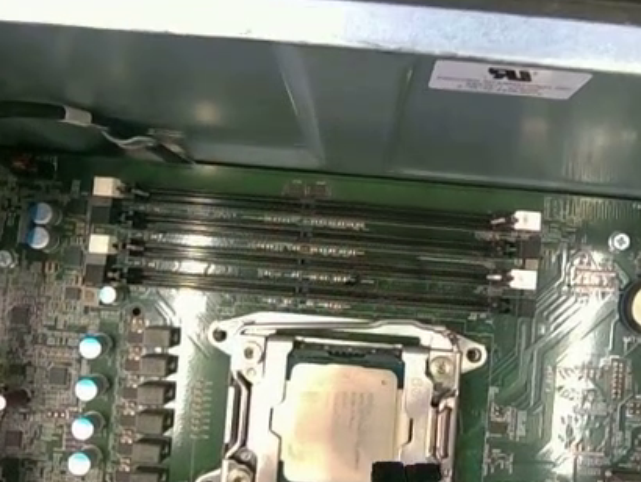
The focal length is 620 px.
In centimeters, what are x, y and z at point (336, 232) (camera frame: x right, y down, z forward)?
(0.6, -0.3, 22.9)

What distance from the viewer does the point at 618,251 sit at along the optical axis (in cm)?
22.5

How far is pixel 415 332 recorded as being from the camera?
225 millimetres

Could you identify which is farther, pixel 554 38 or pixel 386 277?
pixel 386 277

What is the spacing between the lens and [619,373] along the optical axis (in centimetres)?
22.3

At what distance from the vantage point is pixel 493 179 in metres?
0.213

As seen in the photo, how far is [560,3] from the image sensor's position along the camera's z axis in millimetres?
83

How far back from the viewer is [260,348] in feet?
0.737

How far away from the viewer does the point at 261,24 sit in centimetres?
8.5

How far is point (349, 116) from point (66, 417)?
0.157 meters

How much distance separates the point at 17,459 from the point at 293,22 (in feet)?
0.696

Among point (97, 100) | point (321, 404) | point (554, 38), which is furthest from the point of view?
point (321, 404)

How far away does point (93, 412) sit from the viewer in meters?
0.230

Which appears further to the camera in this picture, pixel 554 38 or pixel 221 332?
pixel 221 332

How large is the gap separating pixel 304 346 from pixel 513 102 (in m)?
0.123

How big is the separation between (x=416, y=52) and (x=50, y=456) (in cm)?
21.2

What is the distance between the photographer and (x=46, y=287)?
0.236 meters

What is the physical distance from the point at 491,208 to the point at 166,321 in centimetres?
12.7

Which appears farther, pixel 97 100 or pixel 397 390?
pixel 397 390

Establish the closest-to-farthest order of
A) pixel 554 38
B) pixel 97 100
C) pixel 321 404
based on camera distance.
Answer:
1. pixel 554 38
2. pixel 97 100
3. pixel 321 404

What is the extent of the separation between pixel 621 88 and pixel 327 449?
0.508 feet

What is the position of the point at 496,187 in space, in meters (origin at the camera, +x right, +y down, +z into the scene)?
(0.063, -0.019, 0.217)

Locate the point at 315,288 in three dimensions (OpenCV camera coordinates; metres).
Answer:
(-0.002, 0.017, 0.227)
